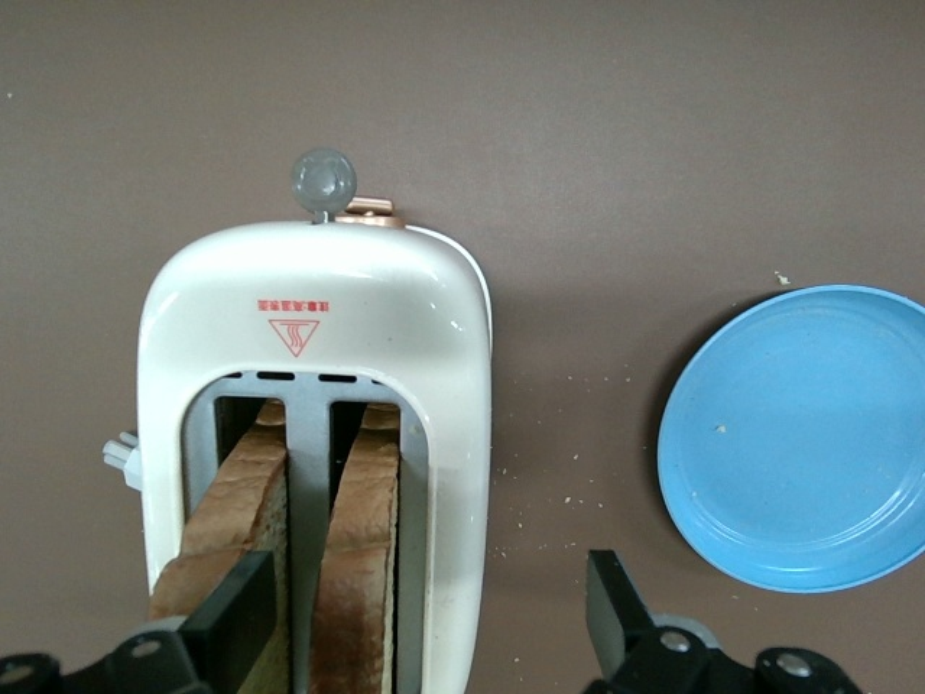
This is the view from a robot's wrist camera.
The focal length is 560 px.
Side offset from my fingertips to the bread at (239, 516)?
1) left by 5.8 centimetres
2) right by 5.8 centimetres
1
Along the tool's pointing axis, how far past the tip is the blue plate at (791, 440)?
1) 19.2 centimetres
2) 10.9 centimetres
1
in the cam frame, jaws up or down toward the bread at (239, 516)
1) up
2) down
1
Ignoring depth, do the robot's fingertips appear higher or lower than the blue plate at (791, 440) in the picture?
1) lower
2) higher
1
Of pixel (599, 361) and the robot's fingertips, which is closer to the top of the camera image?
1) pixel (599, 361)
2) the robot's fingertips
1
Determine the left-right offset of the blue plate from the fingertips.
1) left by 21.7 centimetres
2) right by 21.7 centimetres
2
